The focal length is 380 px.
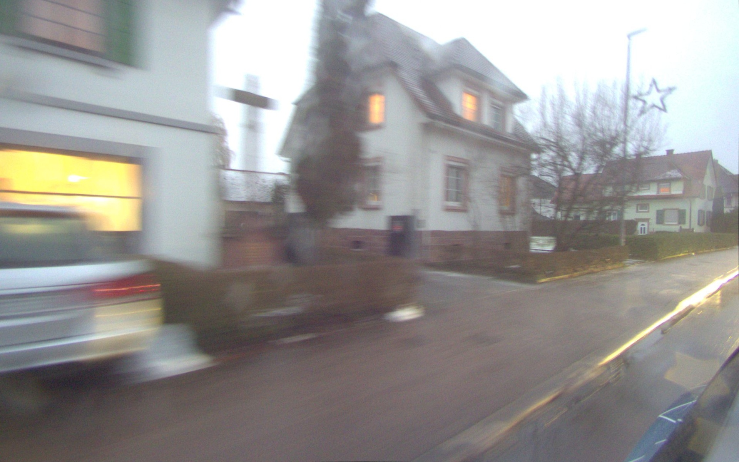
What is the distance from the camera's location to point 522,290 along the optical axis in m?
8.12

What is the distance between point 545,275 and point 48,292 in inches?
384

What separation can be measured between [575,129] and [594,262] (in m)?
4.23

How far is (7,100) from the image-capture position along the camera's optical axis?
6.00 m

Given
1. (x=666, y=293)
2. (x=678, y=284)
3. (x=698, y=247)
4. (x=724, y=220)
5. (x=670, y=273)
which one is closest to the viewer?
(x=666, y=293)

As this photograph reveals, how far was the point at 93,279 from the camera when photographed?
108 inches

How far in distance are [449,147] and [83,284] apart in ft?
39.7

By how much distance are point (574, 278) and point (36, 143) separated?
38.9 ft

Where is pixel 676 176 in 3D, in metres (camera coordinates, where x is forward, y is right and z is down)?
(42.16, 34.44, -5.28)

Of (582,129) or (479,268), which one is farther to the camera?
(582,129)

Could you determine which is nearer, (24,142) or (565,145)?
(24,142)

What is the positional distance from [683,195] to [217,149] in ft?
165

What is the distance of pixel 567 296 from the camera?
7719 mm

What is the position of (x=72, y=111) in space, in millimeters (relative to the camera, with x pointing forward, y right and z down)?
(6535, -4987, -1901)

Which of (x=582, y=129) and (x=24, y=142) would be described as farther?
(x=582, y=129)

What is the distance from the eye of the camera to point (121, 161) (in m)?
7.05

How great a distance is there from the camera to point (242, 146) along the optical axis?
713 centimetres

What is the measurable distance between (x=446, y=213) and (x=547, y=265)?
4050mm

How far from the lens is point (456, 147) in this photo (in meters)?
13.5

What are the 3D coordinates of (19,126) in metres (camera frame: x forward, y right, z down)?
(6.12, -5.53, -1.54)

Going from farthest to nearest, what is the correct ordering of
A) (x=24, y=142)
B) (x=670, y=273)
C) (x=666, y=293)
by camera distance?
(x=670, y=273) > (x=666, y=293) > (x=24, y=142)

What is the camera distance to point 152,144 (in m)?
7.35

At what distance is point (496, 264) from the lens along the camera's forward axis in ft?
34.1
